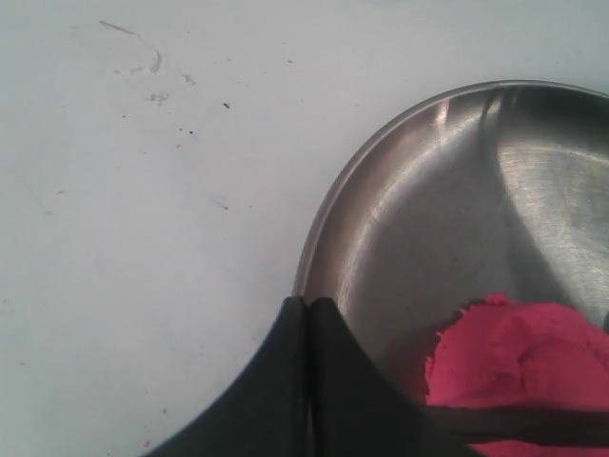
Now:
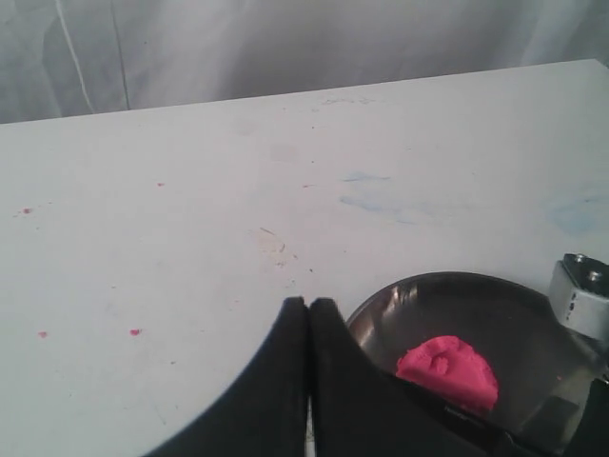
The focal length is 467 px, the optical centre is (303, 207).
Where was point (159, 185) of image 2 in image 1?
out of view
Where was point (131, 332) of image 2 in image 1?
out of view
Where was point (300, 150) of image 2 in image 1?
out of view
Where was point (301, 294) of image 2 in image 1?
[211, 158]
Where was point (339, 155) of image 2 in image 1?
out of view
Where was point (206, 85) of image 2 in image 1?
out of view
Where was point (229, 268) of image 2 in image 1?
[36, 117]
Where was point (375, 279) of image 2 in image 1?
[353, 111]
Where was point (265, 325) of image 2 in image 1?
[138, 236]
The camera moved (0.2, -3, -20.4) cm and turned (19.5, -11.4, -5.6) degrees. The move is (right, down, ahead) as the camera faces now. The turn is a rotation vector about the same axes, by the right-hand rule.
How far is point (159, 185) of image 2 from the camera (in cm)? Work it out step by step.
Same point in image 1: out of view, so can't triangulate
Estimated depth ≈ 45.0 cm
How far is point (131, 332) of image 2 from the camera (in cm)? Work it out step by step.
Same point in image 1: out of view, so can't triangulate
Estimated depth ≈ 34.4 cm
